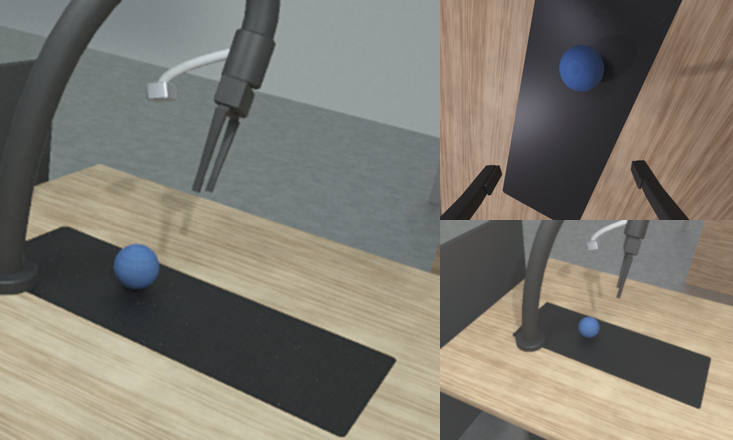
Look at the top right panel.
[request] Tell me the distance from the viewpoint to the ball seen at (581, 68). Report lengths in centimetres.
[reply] 20.1 cm or so.
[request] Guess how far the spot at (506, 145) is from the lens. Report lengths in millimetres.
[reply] Depth: 367 mm.
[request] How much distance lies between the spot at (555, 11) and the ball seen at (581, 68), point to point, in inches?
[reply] 5.0 in
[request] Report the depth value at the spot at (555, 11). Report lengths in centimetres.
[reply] Maybe 25.3 cm.
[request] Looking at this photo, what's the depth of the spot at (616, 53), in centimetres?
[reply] It's 24.6 cm away.
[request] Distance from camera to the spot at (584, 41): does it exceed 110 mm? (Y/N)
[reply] Y
